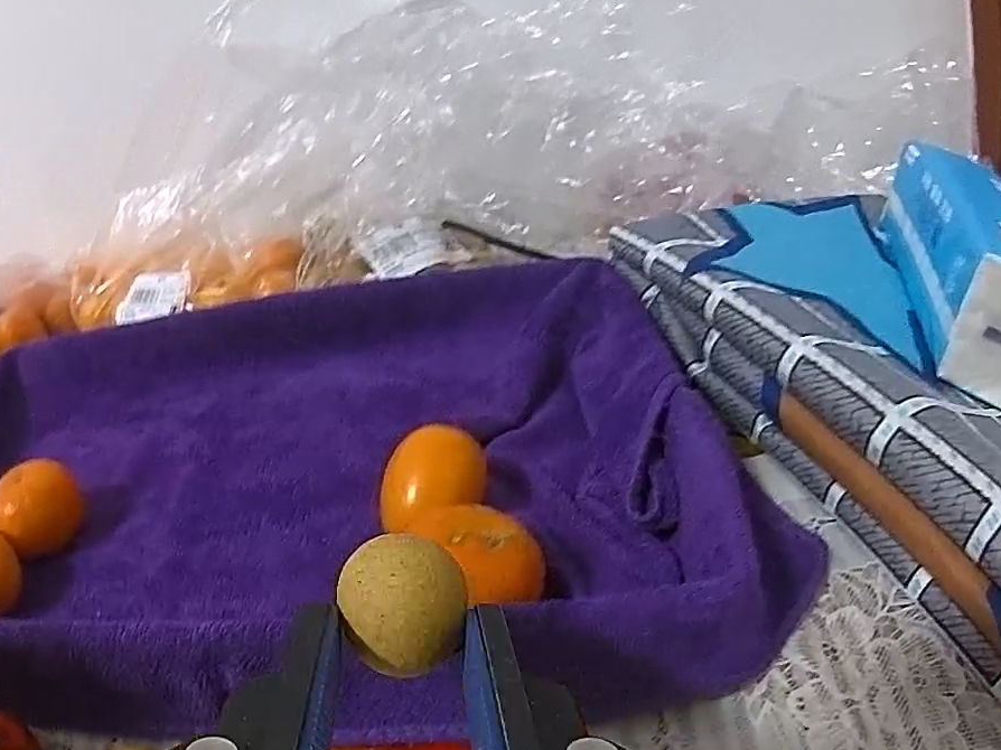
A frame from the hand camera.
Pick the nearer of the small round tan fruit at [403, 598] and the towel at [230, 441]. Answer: The small round tan fruit.
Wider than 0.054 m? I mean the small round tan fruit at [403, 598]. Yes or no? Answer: No.
